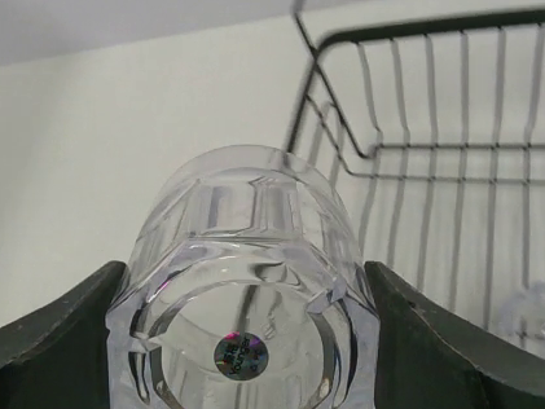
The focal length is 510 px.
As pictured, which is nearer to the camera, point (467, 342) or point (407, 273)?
point (467, 342)

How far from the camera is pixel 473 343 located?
87mm

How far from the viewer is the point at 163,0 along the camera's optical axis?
2.254 feet

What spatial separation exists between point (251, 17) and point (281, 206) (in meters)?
0.617

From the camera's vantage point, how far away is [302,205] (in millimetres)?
136

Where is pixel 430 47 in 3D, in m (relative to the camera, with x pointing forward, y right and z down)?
(0.554, 0.172, -0.171)

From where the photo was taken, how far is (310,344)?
0.391 ft

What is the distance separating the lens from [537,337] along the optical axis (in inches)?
15.01

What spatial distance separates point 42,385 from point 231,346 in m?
0.046

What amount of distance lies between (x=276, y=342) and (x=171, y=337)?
25 mm

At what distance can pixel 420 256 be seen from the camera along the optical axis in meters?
0.452

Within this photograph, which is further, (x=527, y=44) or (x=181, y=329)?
(x=527, y=44)

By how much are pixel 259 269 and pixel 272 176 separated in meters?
0.040

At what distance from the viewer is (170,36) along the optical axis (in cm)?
73.5

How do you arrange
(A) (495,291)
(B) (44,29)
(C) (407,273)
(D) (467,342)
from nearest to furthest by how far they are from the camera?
(D) (467,342)
(A) (495,291)
(C) (407,273)
(B) (44,29)

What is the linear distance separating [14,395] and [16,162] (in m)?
0.726

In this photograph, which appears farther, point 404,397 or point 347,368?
point 347,368

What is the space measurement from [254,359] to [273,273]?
2.4cm

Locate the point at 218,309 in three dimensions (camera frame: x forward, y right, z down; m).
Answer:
(0.116, -0.012, 0.024)

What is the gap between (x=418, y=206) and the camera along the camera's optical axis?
47.7 cm

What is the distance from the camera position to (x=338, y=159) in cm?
53.1

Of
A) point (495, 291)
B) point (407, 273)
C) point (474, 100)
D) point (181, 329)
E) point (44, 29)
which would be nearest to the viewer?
point (181, 329)

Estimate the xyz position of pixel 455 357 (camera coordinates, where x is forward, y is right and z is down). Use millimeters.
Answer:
(80, 29, 24)
